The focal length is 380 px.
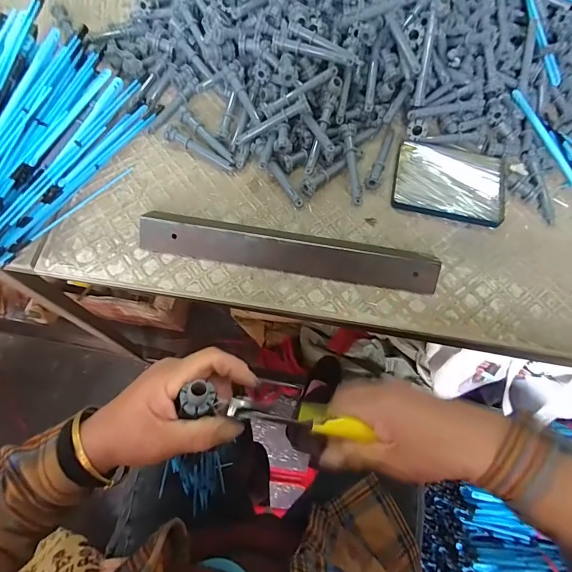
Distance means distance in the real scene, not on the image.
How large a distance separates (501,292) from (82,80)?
512 millimetres

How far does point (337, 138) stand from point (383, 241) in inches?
5.52

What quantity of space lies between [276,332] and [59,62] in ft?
2.734

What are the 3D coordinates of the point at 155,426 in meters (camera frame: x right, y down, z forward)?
(-0.092, 0.099, 0.268)

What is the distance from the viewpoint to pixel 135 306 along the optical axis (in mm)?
955

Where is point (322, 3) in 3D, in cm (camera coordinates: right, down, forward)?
(4.6, -35.0, 47.4)

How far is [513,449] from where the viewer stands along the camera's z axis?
23.8 cm

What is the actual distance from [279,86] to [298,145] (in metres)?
0.079

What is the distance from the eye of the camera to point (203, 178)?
1.491 feet

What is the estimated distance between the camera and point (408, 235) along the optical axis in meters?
0.435

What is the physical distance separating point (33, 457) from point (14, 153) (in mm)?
295

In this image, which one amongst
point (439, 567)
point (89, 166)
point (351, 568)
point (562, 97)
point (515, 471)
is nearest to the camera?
point (515, 471)

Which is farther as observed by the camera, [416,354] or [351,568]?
[416,354]

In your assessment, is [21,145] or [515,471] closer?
[515,471]

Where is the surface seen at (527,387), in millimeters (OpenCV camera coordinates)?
(467, 197, 742)

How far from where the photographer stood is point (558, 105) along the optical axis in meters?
0.501

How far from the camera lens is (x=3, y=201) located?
0.381m

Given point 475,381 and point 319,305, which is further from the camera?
point 475,381

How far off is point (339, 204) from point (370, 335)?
0.645 m

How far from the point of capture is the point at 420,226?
0.439 meters

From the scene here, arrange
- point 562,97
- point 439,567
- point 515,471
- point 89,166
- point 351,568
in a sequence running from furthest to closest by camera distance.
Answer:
1. point 439,567
2. point 562,97
3. point 89,166
4. point 351,568
5. point 515,471

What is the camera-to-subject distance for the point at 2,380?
1.042 meters

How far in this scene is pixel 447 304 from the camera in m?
0.405
